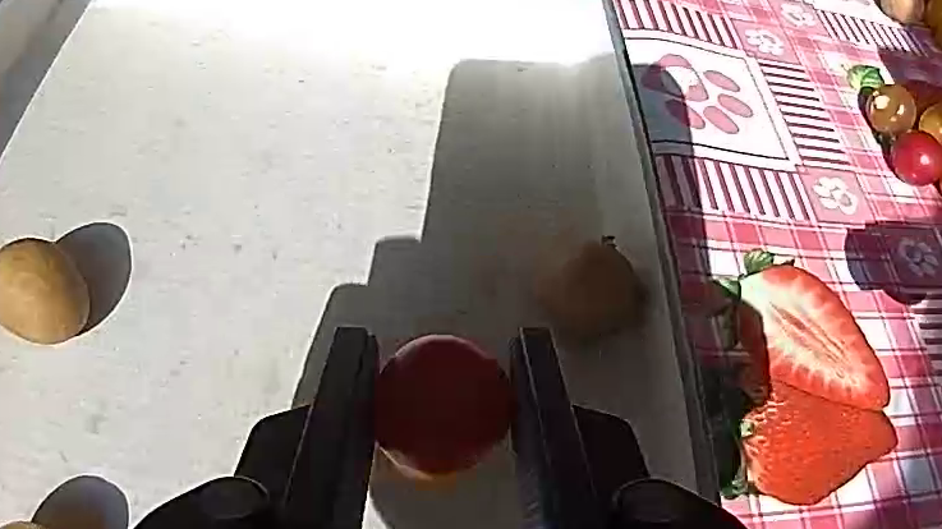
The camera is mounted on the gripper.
If someone denied that the small red tomato at (915, 159) is farther from the camera than the red cherry tomato at (439, 395), would they be wrong or right?
[A] right
[B] wrong
B
Would the white tray at (318, 136) mostly fit inside a crop of the image's left half?
[A] no
[B] yes
B
If a robot asked for the item further left, in the camera's view, chose wrongly, which did it take, the small red tomato at (915, 159) or the red cherry tomato at (439, 395)?
[A] the red cherry tomato
[B] the small red tomato
B
If a person described the red cherry tomato at (439, 395) as being to the left of the small red tomato at (915, 159) here, did they make an error?
[A] yes
[B] no
B
Scanning this photo from top to bottom, which of the red cherry tomato at (439, 395) or the small red tomato at (915, 159) do you reach last?
[A] the small red tomato
[B] the red cherry tomato
B
